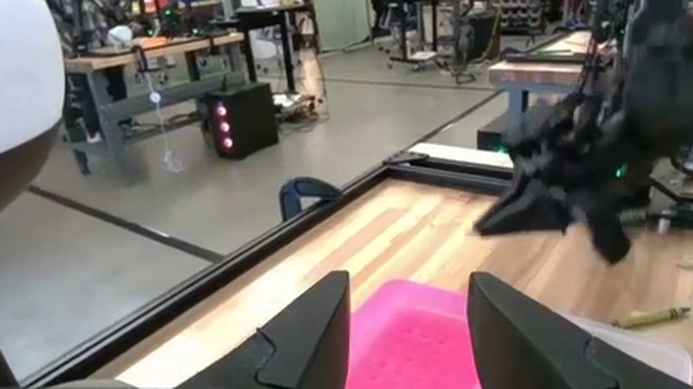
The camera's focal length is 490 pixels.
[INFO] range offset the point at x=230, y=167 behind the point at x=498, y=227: 312 cm
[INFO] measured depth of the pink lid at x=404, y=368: 43 cm
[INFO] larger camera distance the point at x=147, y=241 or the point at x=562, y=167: The point at x=147, y=241
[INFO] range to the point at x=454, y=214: 71 cm
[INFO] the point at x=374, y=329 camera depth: 48 cm
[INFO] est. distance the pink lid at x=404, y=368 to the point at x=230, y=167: 330 cm
